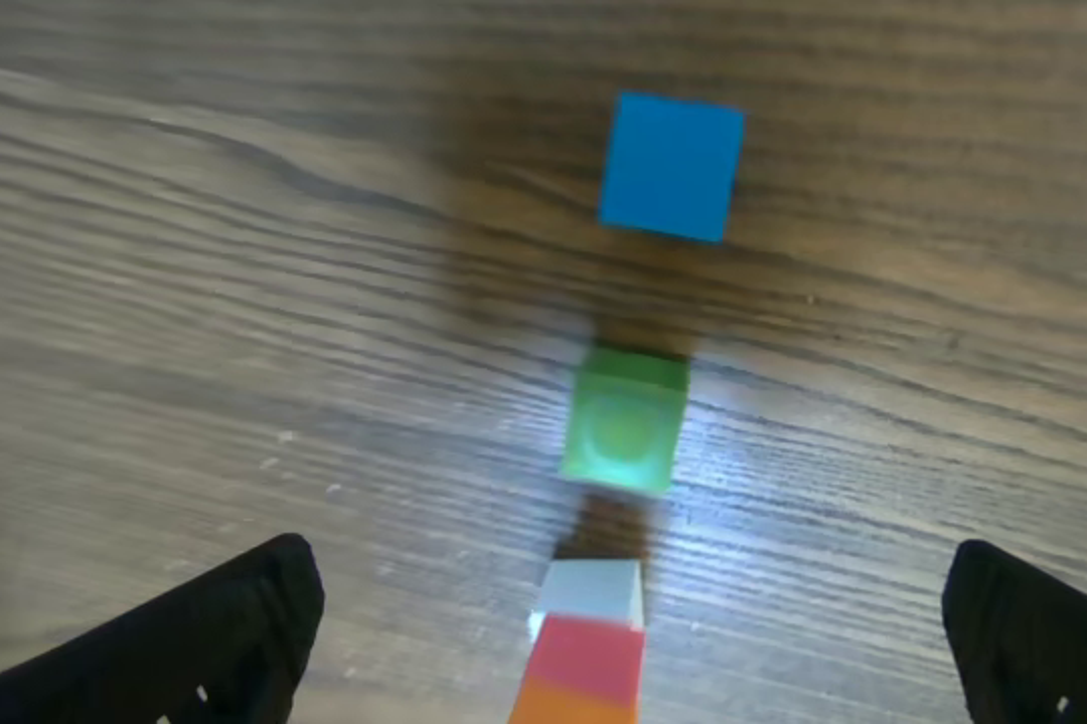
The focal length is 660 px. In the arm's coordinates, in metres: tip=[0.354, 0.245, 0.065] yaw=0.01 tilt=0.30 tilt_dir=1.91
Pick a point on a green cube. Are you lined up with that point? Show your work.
Green cube: at (633, 385)
Going straight down, the gripper lands at: (653, 458)
Error right in the image ≈ -0.005 m
Error up in the image ≈ 0.016 m
Image right, in the arm's axes = (cos(yaw), sin(yaw)) = (cos(0.01), sin(0.01)) = (1.000, 0.010)
Image up, in the arm's axes = (-sin(yaw), cos(yaw)) = (-0.010, 1.000)
Move = error right · image right + error up · image up = -0.005 · (1.000, 0.010) + 0.016 · (-0.010, 1.000) = (-0.005, 0.016) m
Goal = tip + move = (0.354, 0.245) + (-0.005, 0.016) = (0.349, 0.261) m
Length of the move = √((-0.005)² + 0.016²) = 0.017 m
Lined up (within 0.02 m)? 0.017 < 0.02, so yes
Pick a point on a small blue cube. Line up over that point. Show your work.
Small blue cube: at (677, 137)
Going straight down, the gripper lands at: (653, 458)
Error right in the image ≈ 0.003 m
Error up in the image ≈ 0.068 m
Image right, in the arm's axes = (cos(yaw), sin(yaw)) = (cos(0.01), sin(0.01)) = (1.000, 0.010)
Image up, in the arm's axes = (-sin(yaw), cos(yaw)) = (-0.010, 1.000)
Move = error right · image right + error up · image up = 0.003 · (1.000, 0.010) + 0.068 · (-0.010, 1.000) = (0.002, 0.068) m
Goal = tip + move = (0.354, 0.245) + (0.002, 0.068) = (0.356, 0.313) m
Length of the move = √(0.002² + 0.068²) = 0.068 m
Lined up to begin with (within 0.02 m)? 0.068 ≥ 0.02, so no
